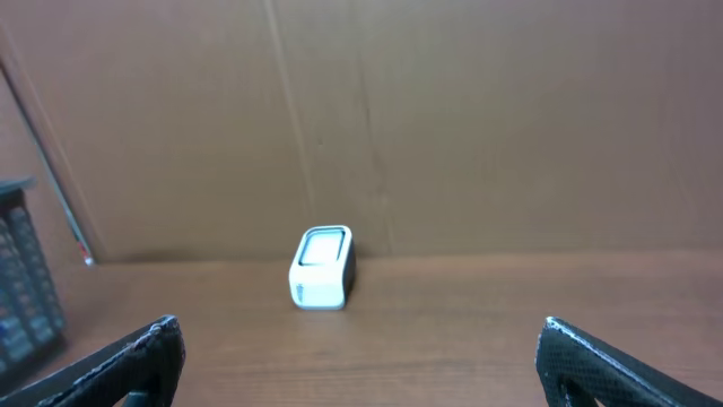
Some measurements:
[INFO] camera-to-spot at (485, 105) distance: 56.7 centimetres.
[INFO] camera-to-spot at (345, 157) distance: 66.5 centimetres.
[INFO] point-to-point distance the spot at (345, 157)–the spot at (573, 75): 37.5 centimetres.
